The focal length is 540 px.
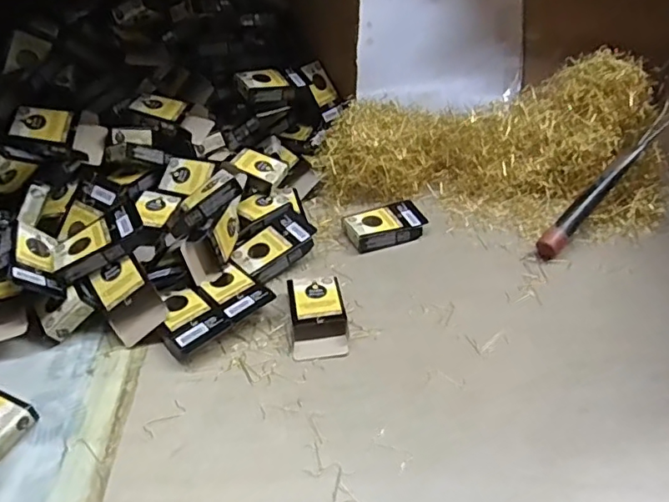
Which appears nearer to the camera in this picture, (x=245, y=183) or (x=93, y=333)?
(x=93, y=333)

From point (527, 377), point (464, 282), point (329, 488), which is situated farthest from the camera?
point (464, 282)

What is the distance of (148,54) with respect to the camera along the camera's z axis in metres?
0.692

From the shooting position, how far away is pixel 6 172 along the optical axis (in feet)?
1.896

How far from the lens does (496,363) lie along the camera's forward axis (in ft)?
1.698

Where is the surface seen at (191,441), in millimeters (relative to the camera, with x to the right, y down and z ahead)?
(-120, 160, 453)

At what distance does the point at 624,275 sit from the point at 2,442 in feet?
2.133

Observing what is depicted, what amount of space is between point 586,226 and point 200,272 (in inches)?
19.27

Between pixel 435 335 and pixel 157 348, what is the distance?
0.278 m

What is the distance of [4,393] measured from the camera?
18.14 inches

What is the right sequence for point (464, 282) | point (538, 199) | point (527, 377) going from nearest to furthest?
point (527, 377), point (464, 282), point (538, 199)

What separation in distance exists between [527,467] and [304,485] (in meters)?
0.181

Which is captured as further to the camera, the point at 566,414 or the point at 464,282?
the point at 464,282

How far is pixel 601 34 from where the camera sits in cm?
99.7

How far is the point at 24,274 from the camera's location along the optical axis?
1.697 feet

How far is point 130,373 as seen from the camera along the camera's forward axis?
51.1 cm

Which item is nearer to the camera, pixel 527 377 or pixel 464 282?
pixel 527 377

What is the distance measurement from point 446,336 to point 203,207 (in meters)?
0.282

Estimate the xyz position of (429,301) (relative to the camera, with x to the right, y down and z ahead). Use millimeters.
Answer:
(104, 55, 591)

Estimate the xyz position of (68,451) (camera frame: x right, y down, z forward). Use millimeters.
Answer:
(-219, 165, 445)

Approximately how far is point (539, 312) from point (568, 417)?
0.431 feet

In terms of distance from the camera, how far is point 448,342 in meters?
0.542

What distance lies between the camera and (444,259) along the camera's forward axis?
2.134 ft
